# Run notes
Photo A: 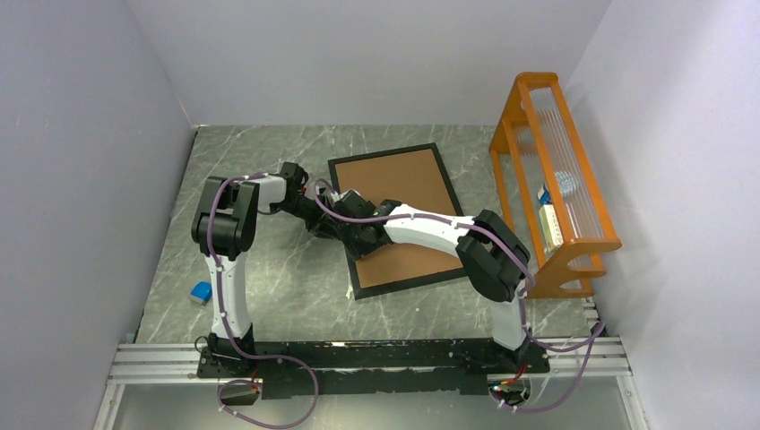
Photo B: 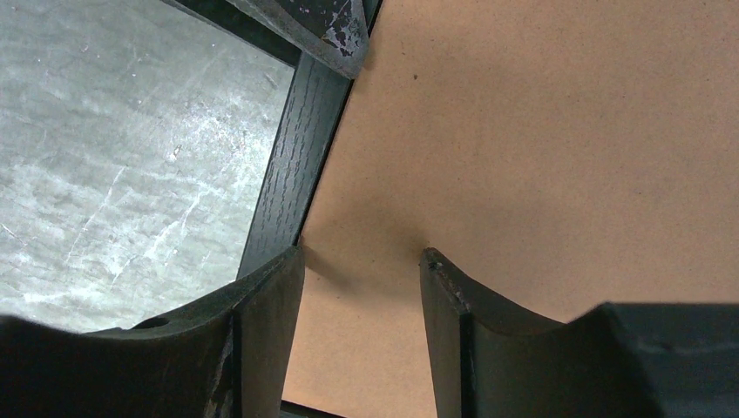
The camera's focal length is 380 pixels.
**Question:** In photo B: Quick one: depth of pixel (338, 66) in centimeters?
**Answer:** about 11.5 cm

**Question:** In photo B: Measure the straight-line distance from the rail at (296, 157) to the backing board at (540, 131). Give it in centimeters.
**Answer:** about 8.9 cm

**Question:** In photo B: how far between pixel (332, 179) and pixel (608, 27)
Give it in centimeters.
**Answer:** about 10.7 cm

